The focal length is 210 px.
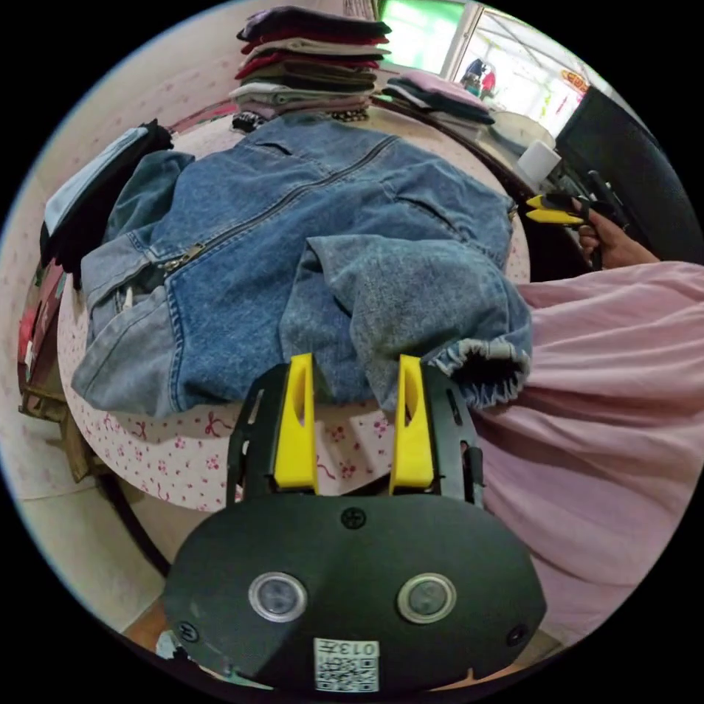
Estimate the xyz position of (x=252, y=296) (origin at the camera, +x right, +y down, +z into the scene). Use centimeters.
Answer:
(-11.4, -6.4, 21.8)

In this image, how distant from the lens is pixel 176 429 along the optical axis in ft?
0.627

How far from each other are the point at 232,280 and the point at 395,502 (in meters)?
0.256

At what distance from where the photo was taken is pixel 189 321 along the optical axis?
0.647 feet

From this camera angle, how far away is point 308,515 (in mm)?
45

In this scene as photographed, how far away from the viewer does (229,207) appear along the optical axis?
0.240 m

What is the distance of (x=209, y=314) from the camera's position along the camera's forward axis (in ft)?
0.662

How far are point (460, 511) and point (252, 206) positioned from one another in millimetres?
371

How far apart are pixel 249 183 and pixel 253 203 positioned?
56mm

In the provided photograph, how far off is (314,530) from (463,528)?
40 mm

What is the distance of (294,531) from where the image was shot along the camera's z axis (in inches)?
1.59

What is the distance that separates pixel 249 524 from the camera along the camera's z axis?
41 millimetres

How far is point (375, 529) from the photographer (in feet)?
0.137

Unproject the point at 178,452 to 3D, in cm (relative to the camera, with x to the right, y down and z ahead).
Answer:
(-21.5, 12.2, 18.5)

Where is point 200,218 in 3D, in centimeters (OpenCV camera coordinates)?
(-22.9, -20.3, 22.5)

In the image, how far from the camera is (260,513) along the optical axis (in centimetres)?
4.4

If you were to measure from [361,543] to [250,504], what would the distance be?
0.108 ft
